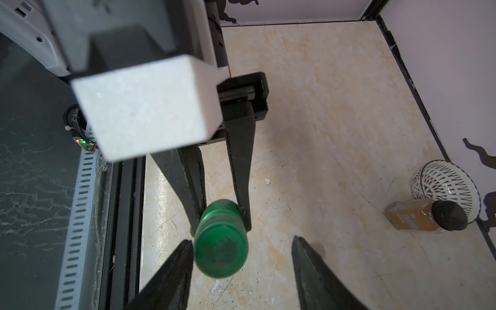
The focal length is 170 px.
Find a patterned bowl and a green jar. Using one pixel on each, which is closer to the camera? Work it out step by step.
Patterned bowl: pixel (440, 181), depth ≈ 37.8 cm
Green jar: pixel (221, 240), depth ≈ 10.1 cm
Comparison: 10.1 < 37.8
Closer: green jar
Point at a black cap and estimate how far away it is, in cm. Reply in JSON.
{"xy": [448, 213], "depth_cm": 27.6}
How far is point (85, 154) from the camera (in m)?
0.373
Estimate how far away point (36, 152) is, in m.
0.367
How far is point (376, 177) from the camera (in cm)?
39.8
